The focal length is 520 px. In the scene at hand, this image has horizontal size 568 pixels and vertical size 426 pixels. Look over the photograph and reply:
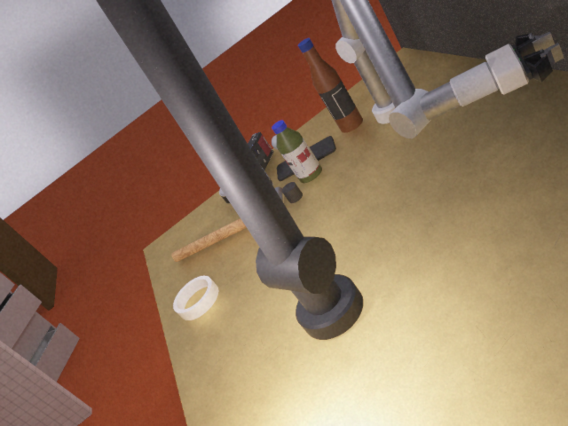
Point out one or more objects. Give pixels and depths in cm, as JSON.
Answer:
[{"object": "bottle", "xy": [296, 153], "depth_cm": 111.9}, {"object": "cap", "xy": [292, 193], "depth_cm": 111.3}, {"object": "box", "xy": [261, 149], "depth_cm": 133.4}]

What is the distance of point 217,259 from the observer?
112.7 centimetres

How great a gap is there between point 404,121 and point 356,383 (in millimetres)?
409

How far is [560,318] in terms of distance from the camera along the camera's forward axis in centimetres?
60.4

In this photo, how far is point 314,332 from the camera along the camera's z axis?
2.529 feet

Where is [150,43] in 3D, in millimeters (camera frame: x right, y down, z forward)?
(-147, -186, 572)

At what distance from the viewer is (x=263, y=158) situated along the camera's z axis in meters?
1.33

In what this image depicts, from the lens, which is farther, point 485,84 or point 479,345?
point 485,84

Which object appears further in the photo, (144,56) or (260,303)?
(260,303)

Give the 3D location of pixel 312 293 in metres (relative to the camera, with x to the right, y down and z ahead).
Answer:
(0.040, 0.111, 0.716)

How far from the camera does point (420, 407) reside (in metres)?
0.62

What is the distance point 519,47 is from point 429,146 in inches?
10.48

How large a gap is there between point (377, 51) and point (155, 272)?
0.72 meters

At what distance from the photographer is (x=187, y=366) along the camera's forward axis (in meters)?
0.91

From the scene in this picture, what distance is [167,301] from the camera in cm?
111.4

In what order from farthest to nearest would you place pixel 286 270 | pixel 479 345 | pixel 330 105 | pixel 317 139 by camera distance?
pixel 317 139, pixel 330 105, pixel 286 270, pixel 479 345

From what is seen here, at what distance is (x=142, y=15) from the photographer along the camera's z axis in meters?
0.56

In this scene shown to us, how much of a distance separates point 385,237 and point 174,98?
0.44 metres
